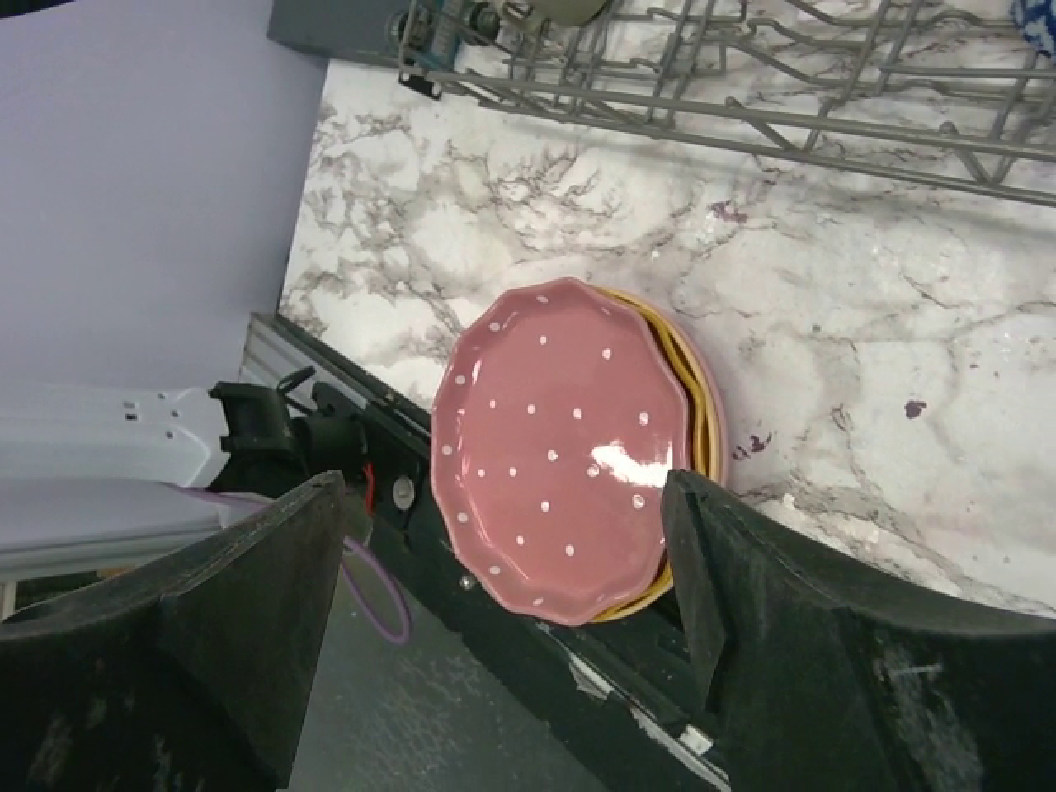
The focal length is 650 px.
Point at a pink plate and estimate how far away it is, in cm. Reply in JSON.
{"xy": [563, 405], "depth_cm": 38.5}
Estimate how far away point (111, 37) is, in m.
0.61
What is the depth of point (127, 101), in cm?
63.8
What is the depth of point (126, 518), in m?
0.77
